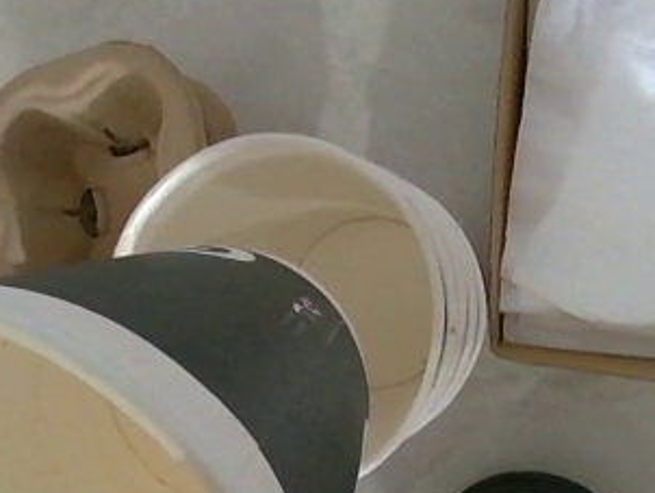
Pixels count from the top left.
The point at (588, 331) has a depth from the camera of 12.6 in.
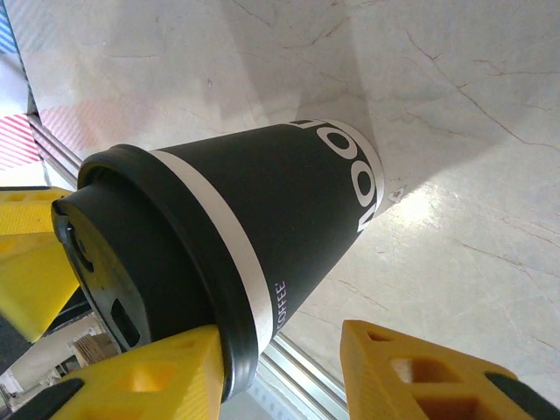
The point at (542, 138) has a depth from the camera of 4.6 in.
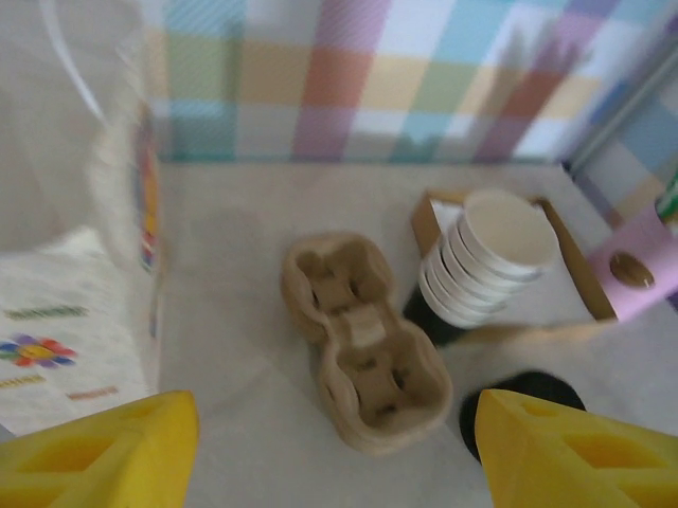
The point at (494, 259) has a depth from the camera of 13.2 in.
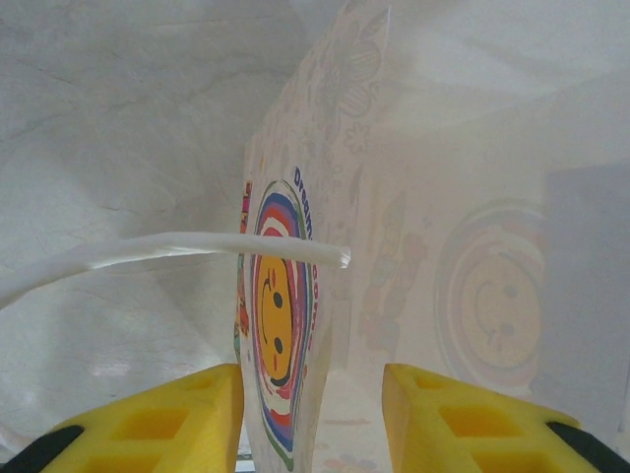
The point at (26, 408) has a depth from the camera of 12.1 in.
